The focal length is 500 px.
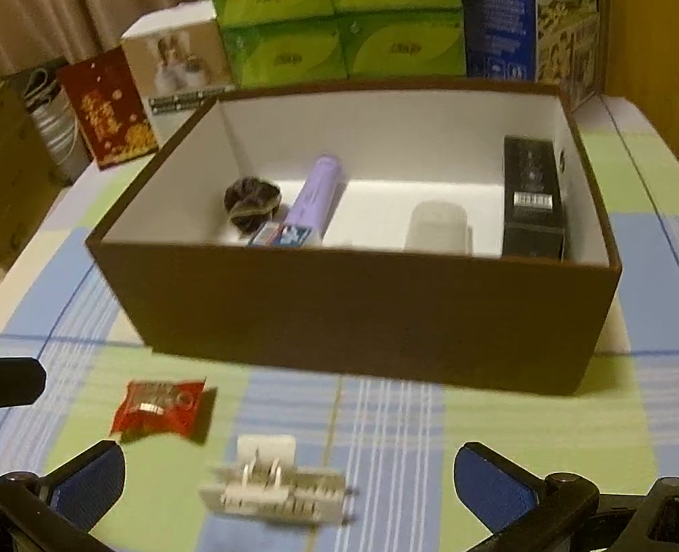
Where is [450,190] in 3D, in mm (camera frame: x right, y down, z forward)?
(111, -86, 494)

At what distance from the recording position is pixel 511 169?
37.4 cm

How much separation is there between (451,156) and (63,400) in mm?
419

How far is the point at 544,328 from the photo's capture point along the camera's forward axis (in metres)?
0.275

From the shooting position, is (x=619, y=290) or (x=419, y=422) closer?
(x=419, y=422)

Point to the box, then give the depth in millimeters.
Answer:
[359,317], 306 millimeters

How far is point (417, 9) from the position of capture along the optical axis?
18.49 inches

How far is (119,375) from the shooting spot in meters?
0.381

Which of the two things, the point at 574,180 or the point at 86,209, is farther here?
the point at 86,209

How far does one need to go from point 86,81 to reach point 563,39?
0.579 m

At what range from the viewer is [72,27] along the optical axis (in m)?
1.315

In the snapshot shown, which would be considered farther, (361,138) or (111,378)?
(361,138)

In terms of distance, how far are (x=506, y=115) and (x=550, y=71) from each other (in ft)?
0.489

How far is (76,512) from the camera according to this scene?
0.088 metres

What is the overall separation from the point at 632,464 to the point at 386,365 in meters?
0.181

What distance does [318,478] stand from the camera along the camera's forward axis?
0.267 m

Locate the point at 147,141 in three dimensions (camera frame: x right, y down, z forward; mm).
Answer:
(-256, -188, 637)

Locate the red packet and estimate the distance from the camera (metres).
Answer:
(159, 406), 0.326 metres

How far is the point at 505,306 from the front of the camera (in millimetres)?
270
